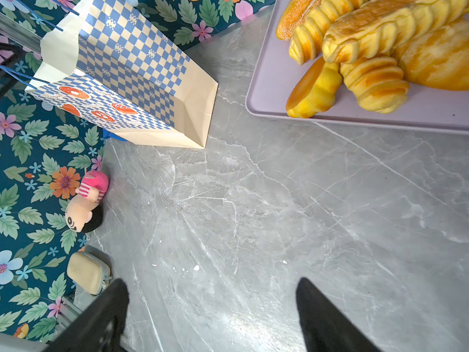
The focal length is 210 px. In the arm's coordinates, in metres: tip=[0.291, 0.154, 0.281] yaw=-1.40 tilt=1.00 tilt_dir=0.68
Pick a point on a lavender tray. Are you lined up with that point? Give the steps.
Lavender tray: pixel (436, 110)
Where the gripper would land, going straight down: (322, 263)
Offset right in the picture ≈ 0.159 m
Offset up in the picture ≈ 0.166 m
Picture right, in the arm's axes = (cos(yaw), sin(yaw)) = (cos(-1.40), sin(-1.40)) = (0.170, -0.985)
Picture up, in the arm's axes = (-sin(yaw), cos(yaw)) = (0.985, 0.170)
Move = offset right × picture right + offset up × picture up = 0.159 × (0.170, -0.985) + 0.166 × (0.985, 0.170) = (0.191, -0.128) m
Goal = tip + move = (0.291, 0.154) + (0.191, -0.128) = (0.482, 0.026) m
Distance to move = √(0.191² + (-0.128)²) = 0.230 m
Lined up (within 0.02 m)? 0.230 ≥ 0.02, so no
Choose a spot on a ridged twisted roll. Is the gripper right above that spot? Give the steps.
Ridged twisted roll: pixel (395, 19)
Where the gripper would land, going straight down: (322, 263)
Offset right in the picture ≈ 0.128 m
Offset up in the picture ≈ 0.226 m
Picture right, in the arm's axes = (cos(yaw), sin(yaw)) = (cos(-1.40), sin(-1.40)) = (0.170, -0.985)
Picture up, in the arm's axes = (-sin(yaw), cos(yaw)) = (0.985, 0.170)
Move = offset right × picture right + offset up × picture up = 0.128 × (0.170, -0.985) + 0.226 × (0.985, 0.170) = (0.244, -0.088) m
Goal = tip + move = (0.291, 0.154) + (0.244, -0.088) = (0.535, 0.066) m
Distance to move = √(0.244² + (-0.088)²) = 0.259 m
Lined up (within 0.02 m)? 0.259 ≥ 0.02, so no
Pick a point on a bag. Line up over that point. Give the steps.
Bag: pixel (122, 76)
Where the gripper would land, going straight down: (322, 263)
Offset right in the picture ≈ -0.206 m
Offset up in the picture ≈ 0.263 m
Picture right, in the arm's axes = (cos(yaw), sin(yaw)) = (cos(-1.40), sin(-1.40)) = (0.170, -0.985)
Picture up, in the arm's axes = (-sin(yaw), cos(yaw)) = (0.985, 0.170)
Move = offset right × picture right + offset up × picture up = -0.206 × (0.170, -0.985) + 0.263 × (0.985, 0.170) = (0.224, 0.248) m
Goal = tip + move = (0.291, 0.154) + (0.224, 0.248) = (0.515, 0.402) m
Distance to move = √(0.224² + 0.248²) = 0.334 m
Lined up to begin with (within 0.02 m)? 0.334 ≥ 0.02, so no
